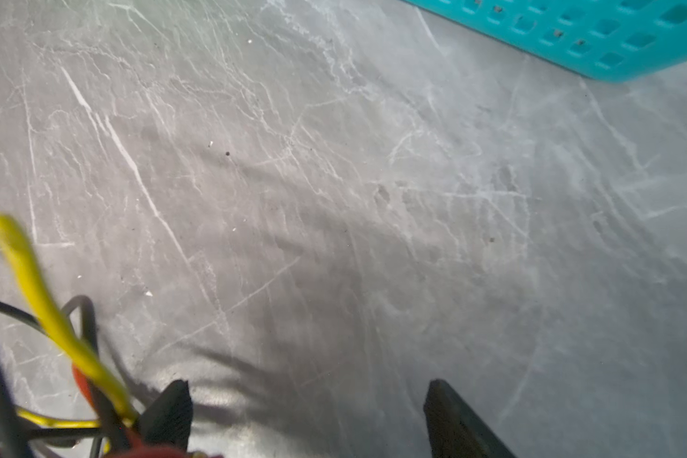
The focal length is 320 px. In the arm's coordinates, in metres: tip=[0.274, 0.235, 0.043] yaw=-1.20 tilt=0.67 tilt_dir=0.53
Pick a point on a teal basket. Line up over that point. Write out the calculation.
Teal basket: at (617, 11)
Spot straight below the gripper: (327, 370)
Gap right in the image ≈ 0.094 m
Gap up in the image ≈ 0.110 m
Image right, in the arm's axes = (cos(yaw), sin(yaw)) = (cos(-1.20), sin(-1.20)) = (0.362, -0.932)
Image up, in the arm's axes = (-sin(yaw), cos(yaw)) = (0.932, 0.362)
Move = gap right × image right + gap up × image up = 0.094 × (0.362, -0.932) + 0.110 × (0.932, 0.362) = (0.137, -0.048) m
Target = tip + move = (0.274, 0.235) + (0.137, -0.048) = (0.411, 0.187) m
Distance to move = √(0.137² + (-0.048)²) = 0.145 m
Lined up before moving (within 0.02 m)? 0.145 ≥ 0.02, so no
